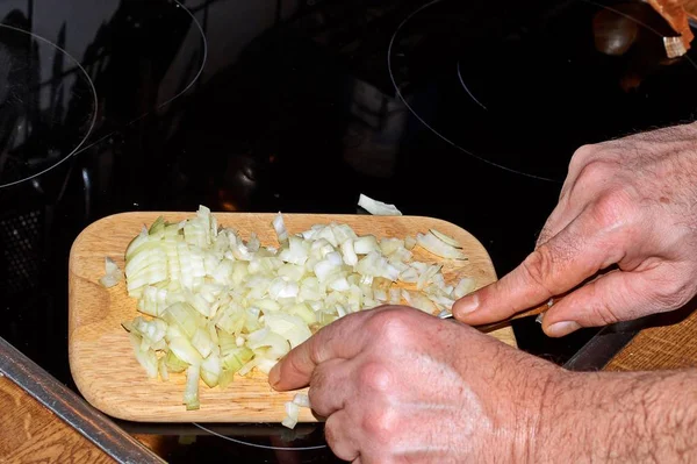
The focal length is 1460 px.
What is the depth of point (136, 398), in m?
0.757
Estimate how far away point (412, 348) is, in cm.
66.6
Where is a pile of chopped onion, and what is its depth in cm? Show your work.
Position in the image: (264, 293)
Opposite edges: (124, 325), (462, 258)
Apparent size = √((462 − 124)² + (325 − 258)²) = 345 px
Actual size ≈ 19.2 cm
Depth = focal length × actual size / apparent size = 1460 × 19.2 / 345 = 81.3 cm
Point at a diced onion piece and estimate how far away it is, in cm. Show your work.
Position in the image: (439, 247)
Opposite edges: (416, 236), (466, 258)
Apparent size = √((466 − 416)² + (258 − 236)²) = 55 px
Actual size ≈ 3.3 cm
Depth = focal length × actual size / apparent size = 1460 × 3.3 / 55 = 87.6 cm
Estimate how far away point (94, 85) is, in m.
0.903
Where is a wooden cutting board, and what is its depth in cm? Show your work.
Position in the image: (243, 397)
Opposite edges: (69, 351), (483, 250)
Apparent size = √((483 − 69)² + (351 − 250)²) = 426 px
Actual size ≈ 22.7 cm
Depth = focal length × actual size / apparent size = 1460 × 22.7 / 426 = 77.8 cm
